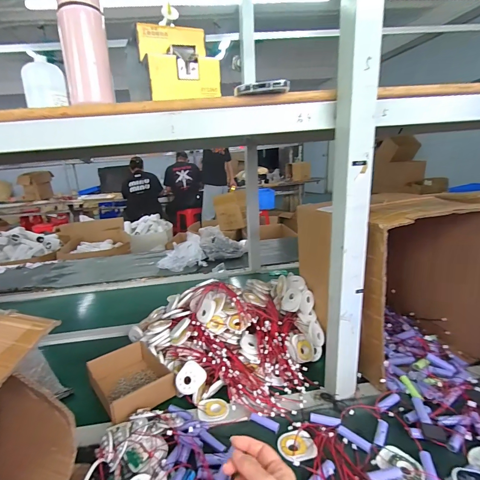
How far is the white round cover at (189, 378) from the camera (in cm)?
60.1
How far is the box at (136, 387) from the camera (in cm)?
65.9
